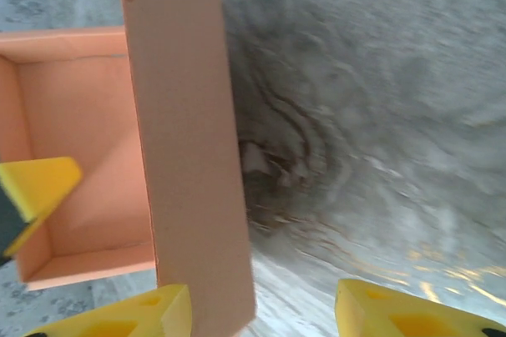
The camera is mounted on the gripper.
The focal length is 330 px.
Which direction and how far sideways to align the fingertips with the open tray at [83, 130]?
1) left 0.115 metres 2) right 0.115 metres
1) left 0.115 metres
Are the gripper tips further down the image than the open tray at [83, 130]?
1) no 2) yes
2) yes
